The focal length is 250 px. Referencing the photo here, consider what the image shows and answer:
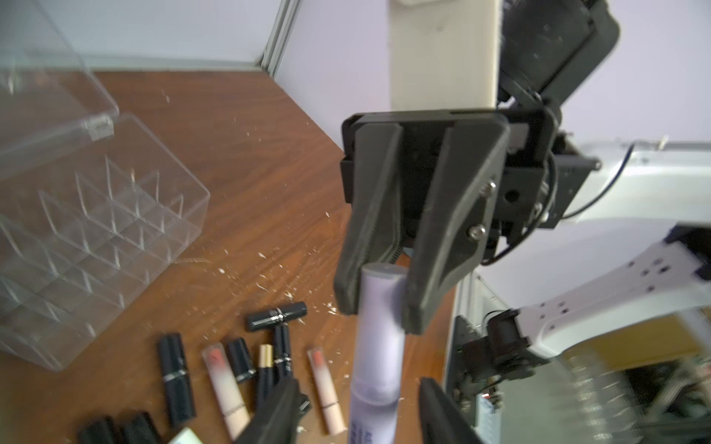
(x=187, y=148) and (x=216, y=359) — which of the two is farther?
(x=187, y=148)

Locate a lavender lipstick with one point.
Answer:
(379, 365)

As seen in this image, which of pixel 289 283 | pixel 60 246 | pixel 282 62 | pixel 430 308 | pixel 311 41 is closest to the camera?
pixel 430 308

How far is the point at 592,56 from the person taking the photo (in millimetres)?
151

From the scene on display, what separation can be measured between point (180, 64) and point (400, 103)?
546mm

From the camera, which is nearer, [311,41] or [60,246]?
[60,246]

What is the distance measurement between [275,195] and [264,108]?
0.239 meters

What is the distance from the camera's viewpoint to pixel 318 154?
1.906 ft

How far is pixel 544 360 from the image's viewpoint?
38.1cm

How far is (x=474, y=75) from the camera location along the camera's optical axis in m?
0.108

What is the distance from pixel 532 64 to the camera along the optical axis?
0.149 m

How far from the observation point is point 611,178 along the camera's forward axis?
196 mm

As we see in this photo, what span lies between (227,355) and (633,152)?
1.301 ft

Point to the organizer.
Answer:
(184, 214)

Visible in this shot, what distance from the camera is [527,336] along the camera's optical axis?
378mm

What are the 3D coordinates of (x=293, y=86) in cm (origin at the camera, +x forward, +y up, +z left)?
(66.2, 38.5, 16.5)

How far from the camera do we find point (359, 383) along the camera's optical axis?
8.4 centimetres

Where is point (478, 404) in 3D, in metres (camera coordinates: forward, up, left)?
(0.438, -0.267, -0.215)

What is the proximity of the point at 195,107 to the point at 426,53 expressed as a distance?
18.39 inches
